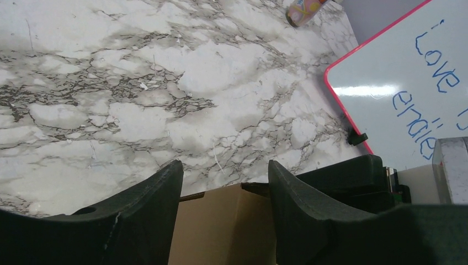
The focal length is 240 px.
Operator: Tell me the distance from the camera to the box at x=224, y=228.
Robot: about 13.2 cm
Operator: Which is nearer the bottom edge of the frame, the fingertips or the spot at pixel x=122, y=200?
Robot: the spot at pixel x=122, y=200
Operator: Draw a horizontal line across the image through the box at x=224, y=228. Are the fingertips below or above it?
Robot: above
